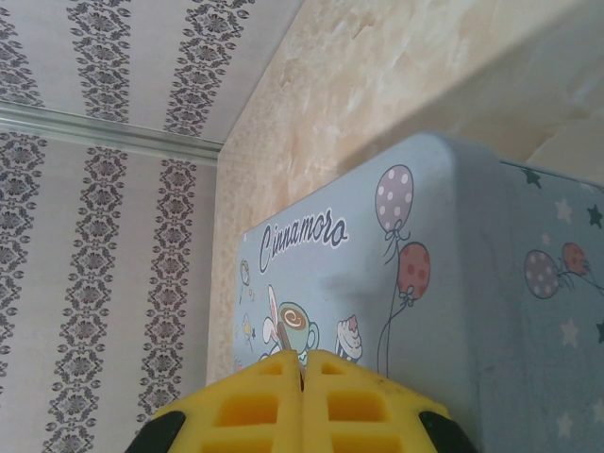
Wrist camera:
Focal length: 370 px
Kindly provide the distance between the point at column 462, row 62 and the key seen at column 283, row 334. I need it in cm. Round it.
15 cm
Does the key seen at column 283, row 334 lie beyond 6.5 cm of the camera? (Y/N)
Y
how about the point at column 128, row 61, is it farther than 30 cm from the camera
(Y/N)
Y
Which is the more faraway one, the point at column 570, row 60 or the point at column 308, row 405?
The point at column 570, row 60
Estimate the real-world distance between the point at column 72, row 97 and the point at column 310, row 333. I need it in cm. Round it.
68 cm
Give the depth of the point at column 310, row 333 relative to the camera. I need it in cm. Round it.
12 cm
